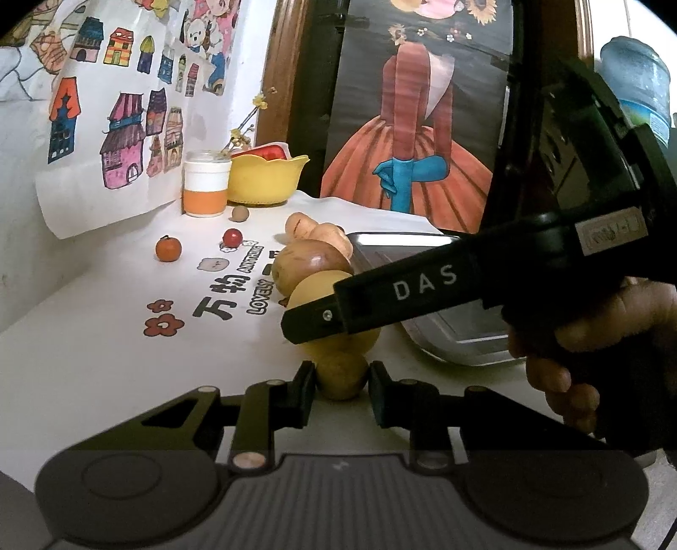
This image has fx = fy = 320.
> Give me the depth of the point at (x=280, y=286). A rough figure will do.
9 inches
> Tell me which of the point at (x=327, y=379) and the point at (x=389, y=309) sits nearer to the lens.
the point at (x=389, y=309)
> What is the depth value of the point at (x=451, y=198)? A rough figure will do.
40 inches
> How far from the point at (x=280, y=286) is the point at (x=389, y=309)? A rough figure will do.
6 inches
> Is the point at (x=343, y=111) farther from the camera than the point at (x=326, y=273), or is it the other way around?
the point at (x=343, y=111)
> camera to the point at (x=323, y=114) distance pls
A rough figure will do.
33 inches
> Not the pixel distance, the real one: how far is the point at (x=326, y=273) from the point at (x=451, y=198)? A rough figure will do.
38 inches
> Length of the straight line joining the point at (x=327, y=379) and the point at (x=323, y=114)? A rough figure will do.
36 inches
